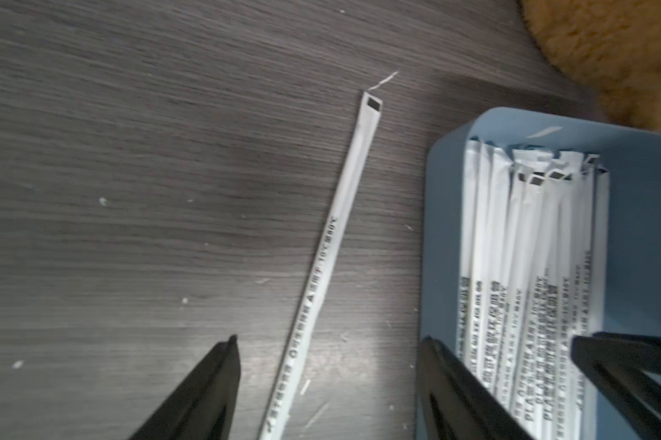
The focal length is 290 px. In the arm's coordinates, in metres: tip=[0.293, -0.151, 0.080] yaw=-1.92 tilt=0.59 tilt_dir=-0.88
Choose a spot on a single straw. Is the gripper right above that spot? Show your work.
Single straw: at (322, 270)
Going straight down, the gripper lands at: (283, 299)
Error right in the image ≈ 0.022 m
Error up in the image ≈ 0.015 m
Image right, in the arm's axes = (cos(yaw), sin(yaw)) = (cos(-1.92), sin(-1.92)) = (-0.342, -0.940)
Image up, in the arm's axes = (-sin(yaw), cos(yaw)) = (0.940, -0.342)
Move = error right · image right + error up · image up = 0.022 · (-0.342, -0.940) + 0.015 · (0.940, -0.342) = (0.007, -0.026) m
New position = tip + move = (0.293, -0.151) + (0.007, -0.026) = (0.300, -0.177) m
Length of the move = √(0.007² + (-0.026)²) = 0.027 m
Lined up (within 0.02 m)? 0.027 ≥ 0.02, so no
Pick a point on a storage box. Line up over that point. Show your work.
Storage box: at (639, 238)
Going straight down, the gripper lands at: (283, 299)
Error right in the image ≈ 0.256 m
Error up in the image ≈ 0.024 m
Image right, in the arm's axes = (cos(yaw), sin(yaw)) = (cos(-1.92), sin(-1.92)) = (-0.342, -0.940)
Image up, in the arm's axes = (-sin(yaw), cos(yaw)) = (0.940, -0.342)
Move = error right · image right + error up · image up = 0.256 · (-0.342, -0.940) + 0.024 · (0.940, -0.342) = (-0.065, -0.249) m
New position = tip + move = (0.293, -0.151) + (-0.065, -0.249) = (0.228, -0.400) m
Length of the move = √((-0.065)² + (-0.249)²) = 0.257 m
Lined up to begin with (within 0.02 m)? 0.257 ≥ 0.02, so no
